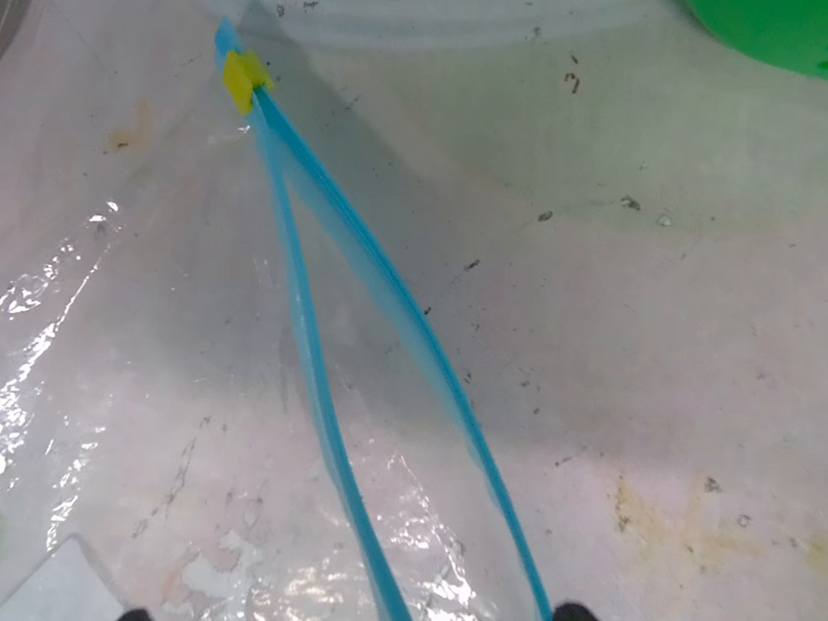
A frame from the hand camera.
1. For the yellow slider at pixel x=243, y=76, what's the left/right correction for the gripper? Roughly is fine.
3 cm left
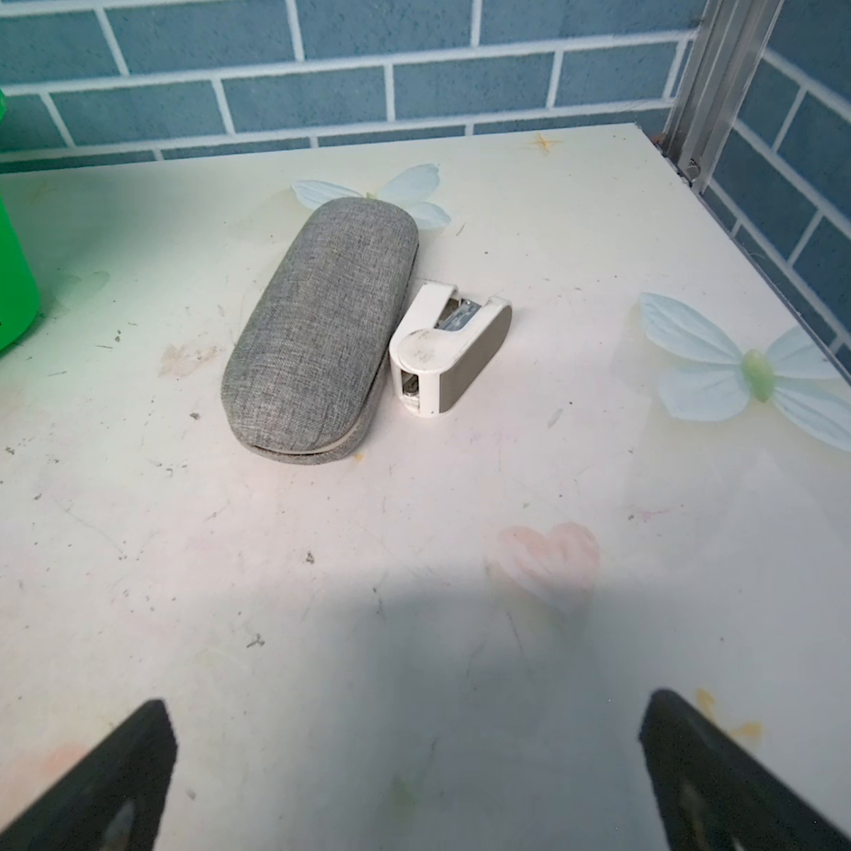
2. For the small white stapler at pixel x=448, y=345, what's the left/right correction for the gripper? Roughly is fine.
2 cm right
